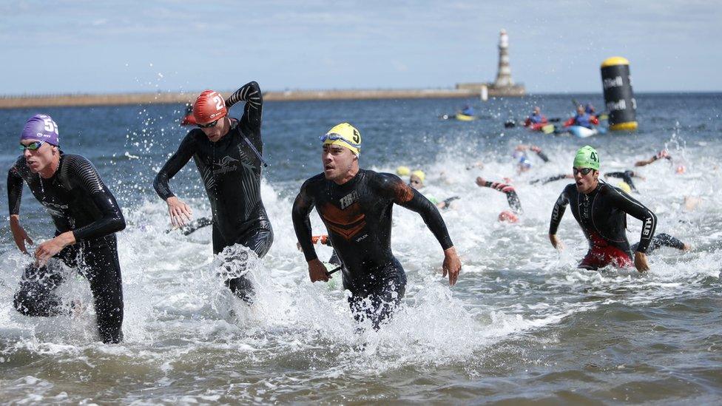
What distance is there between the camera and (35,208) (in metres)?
15.2

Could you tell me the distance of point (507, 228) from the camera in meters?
12.8

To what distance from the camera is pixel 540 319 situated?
7.21 metres

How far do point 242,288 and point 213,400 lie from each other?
1.62 meters

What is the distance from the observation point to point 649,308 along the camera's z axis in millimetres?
7379

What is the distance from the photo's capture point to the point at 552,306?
25.4 feet

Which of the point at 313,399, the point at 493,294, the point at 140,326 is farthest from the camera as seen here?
the point at 493,294

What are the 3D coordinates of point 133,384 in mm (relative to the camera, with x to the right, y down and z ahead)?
(-1588, 1270, 5598)

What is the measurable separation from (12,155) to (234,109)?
1545 inches

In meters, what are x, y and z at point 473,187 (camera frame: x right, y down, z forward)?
(2.55, -0.35, 18.12)

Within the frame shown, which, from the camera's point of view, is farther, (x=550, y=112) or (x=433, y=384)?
(x=550, y=112)

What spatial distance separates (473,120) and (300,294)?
51.0 metres

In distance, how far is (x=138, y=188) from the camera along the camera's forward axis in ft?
59.2

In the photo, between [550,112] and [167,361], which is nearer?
[167,361]

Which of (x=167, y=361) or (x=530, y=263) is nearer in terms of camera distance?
(x=167, y=361)

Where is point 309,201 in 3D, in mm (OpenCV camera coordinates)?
(-377, -11, 5879)

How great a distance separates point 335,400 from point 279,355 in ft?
3.85

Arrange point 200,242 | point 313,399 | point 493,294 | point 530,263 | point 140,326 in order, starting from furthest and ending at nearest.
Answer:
point 200,242 → point 530,263 → point 493,294 → point 140,326 → point 313,399

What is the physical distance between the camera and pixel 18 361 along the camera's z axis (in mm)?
6195

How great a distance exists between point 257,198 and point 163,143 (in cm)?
3032

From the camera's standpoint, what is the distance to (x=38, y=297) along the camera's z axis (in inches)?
232

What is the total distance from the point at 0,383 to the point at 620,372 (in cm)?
434

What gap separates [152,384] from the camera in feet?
18.4
